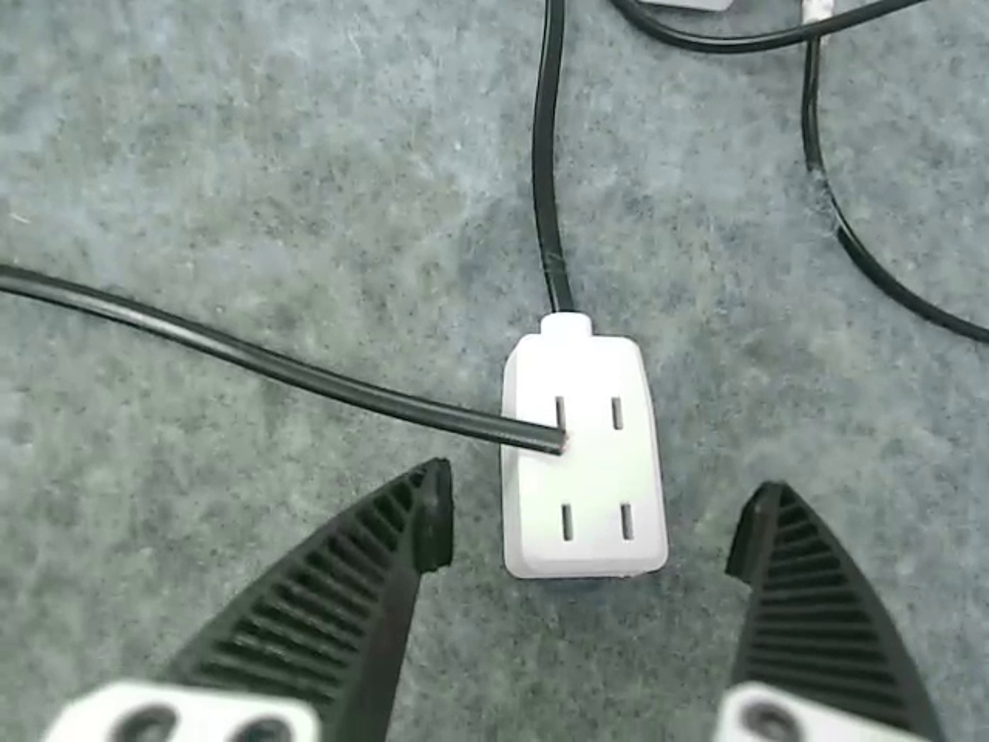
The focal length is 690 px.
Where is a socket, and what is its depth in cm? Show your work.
Position in the image: (587, 453)
Edges: (578, 313), (587, 576)
Apparent size = sqrt((587 - 578)**2 + (576 - 313)**2) = 263 px
Physical size ~ 5.6 cm
Depth = focal length * physical size / apparent size = 690 * 5.6 / 263 = 14.7 cm
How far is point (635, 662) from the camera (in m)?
0.151
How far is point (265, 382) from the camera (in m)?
0.149
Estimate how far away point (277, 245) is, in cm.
15.6
